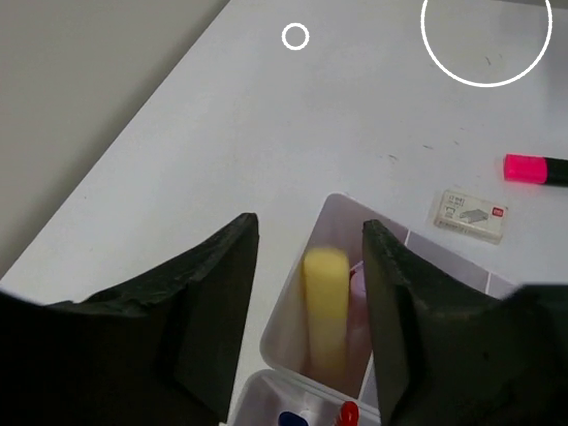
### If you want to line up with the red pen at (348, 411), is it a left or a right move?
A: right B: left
A

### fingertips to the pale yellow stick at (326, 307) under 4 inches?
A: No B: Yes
B

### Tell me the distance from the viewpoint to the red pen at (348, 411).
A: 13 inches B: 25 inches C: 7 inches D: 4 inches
C

